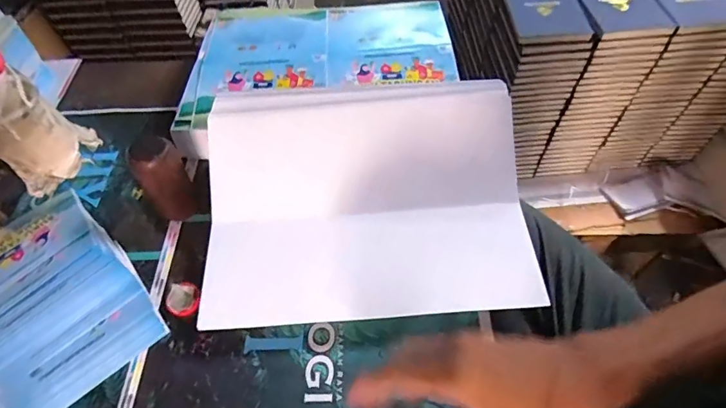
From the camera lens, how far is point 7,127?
0.408m

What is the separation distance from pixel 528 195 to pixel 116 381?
109.2 centimetres

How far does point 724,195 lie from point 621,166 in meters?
0.264

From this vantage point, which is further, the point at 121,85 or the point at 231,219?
the point at 121,85

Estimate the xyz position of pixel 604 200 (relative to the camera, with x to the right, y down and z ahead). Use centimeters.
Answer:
(66.4, -1.0, 120.3)

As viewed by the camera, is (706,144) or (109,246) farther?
(706,144)

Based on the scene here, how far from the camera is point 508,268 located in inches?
16.39

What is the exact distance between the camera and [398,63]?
52.9 centimetres

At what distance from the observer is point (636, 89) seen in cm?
102.3

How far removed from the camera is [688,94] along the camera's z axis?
1044 mm

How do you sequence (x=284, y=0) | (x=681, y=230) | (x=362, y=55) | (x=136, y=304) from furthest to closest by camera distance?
(x=284, y=0) → (x=681, y=230) → (x=362, y=55) → (x=136, y=304)

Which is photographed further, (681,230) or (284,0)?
(284,0)

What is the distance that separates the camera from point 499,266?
16.54 inches

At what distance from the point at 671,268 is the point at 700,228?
5.51 inches

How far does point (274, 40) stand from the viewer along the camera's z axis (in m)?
0.562

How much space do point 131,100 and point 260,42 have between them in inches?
7.94

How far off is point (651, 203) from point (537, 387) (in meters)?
1.160

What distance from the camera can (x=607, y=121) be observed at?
1113 mm

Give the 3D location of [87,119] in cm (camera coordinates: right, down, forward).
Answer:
(-36.8, -11.3, 58.6)

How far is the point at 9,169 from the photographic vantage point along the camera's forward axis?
0.445 metres

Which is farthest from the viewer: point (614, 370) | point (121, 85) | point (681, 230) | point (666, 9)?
point (681, 230)

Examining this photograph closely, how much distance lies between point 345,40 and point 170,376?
16.82 inches

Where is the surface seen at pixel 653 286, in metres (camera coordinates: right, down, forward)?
(0.835, 0.236, 1.257)
